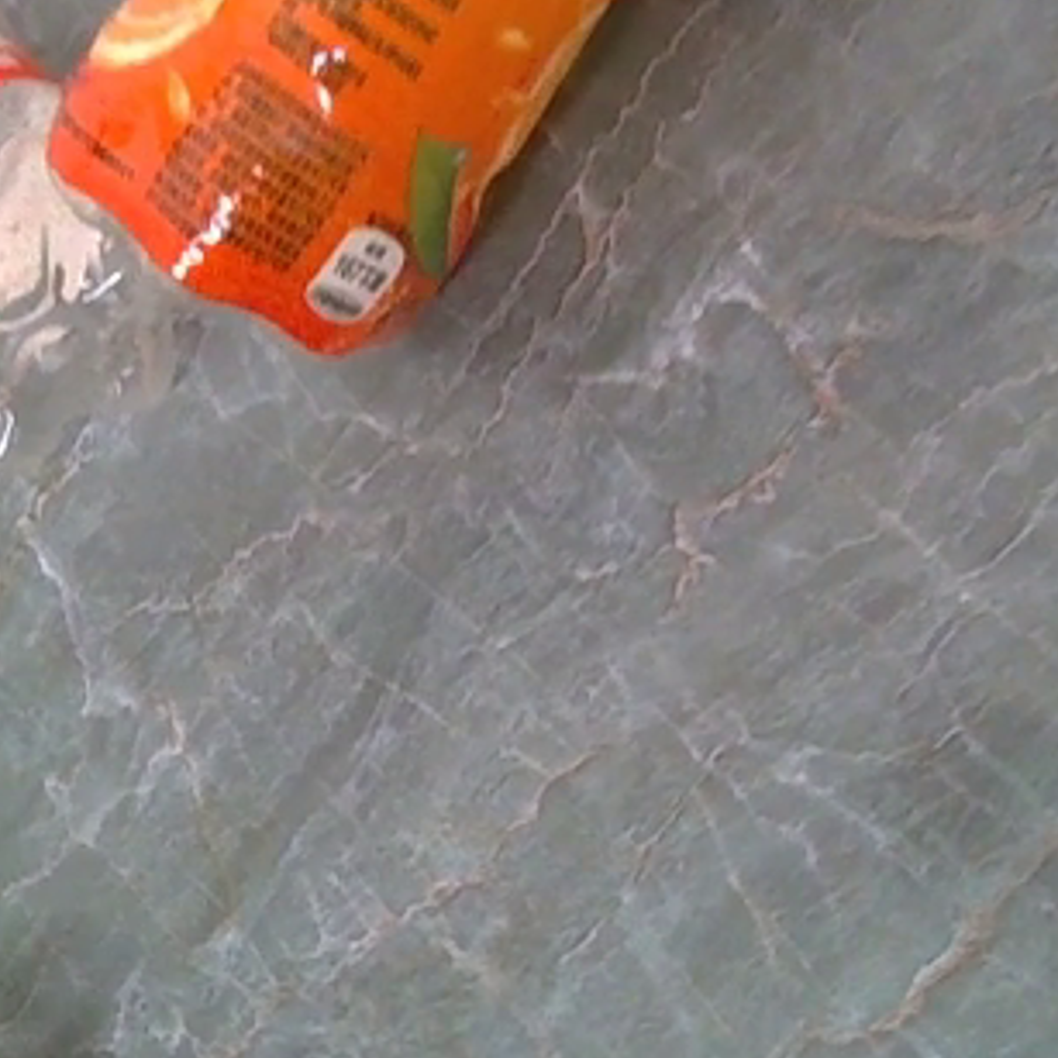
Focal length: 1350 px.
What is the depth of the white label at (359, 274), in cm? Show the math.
Actual size ≈ 1.6 cm
Edge pixels: (326, 320), (390, 234)
Size in pixels = sqrt((390 - 326)^2 + (320 - 234)^2) = 107 px
Depth = focal length * actual size / size in pixels = 1350 * 1.6 / 107 = 20.2 cm
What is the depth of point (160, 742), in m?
0.251
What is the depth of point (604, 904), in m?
0.203
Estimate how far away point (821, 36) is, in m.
0.207
